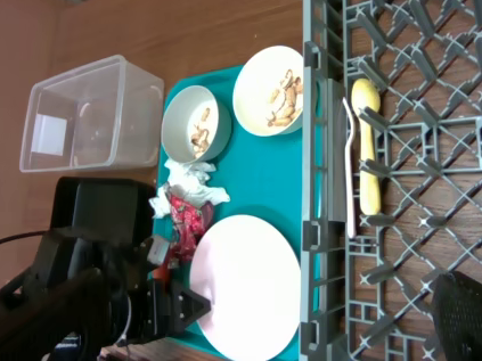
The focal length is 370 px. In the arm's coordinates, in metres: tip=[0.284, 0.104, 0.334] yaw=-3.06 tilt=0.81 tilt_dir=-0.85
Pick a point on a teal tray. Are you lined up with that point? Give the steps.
Teal tray: at (260, 179)
Where the gripper would land if it went straight down: (447, 241)
Error right in the image ≈ -0.236 m
Error up in the image ≈ 0.080 m
Image right, in the arm's axes = (cos(yaw), sin(yaw)) = (cos(-3.06), sin(-3.06)) = (-0.997, -0.082)
Image up, in the arm's axes = (-sin(yaw), cos(yaw)) = (0.082, -0.997)
Move = error right × image right + error up × image up = -0.236 × (-0.997, -0.082) + 0.080 × (0.082, -0.997) = (0.242, -0.060) m
Target = tip + move = (0.284, 0.104) + (0.242, -0.060) = (0.526, 0.044) m
Length of the move = √(0.242² + (-0.060)²) = 0.249 m
Lined up (within 0.02 m)? 0.249 ≥ 0.02, so no
